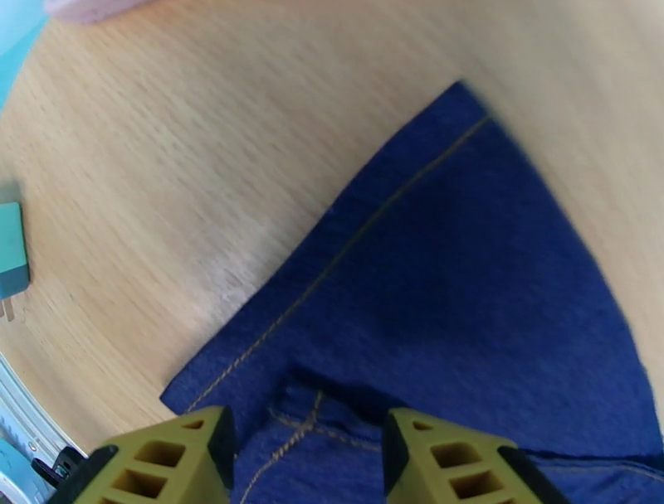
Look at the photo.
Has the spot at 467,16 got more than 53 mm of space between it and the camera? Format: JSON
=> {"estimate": true}
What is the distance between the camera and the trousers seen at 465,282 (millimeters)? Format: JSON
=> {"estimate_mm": 103}
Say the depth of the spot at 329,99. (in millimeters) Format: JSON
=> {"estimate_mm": 99}
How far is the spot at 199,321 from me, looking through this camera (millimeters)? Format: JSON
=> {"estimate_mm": 122}
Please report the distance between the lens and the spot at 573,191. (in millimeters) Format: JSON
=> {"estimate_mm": 93}
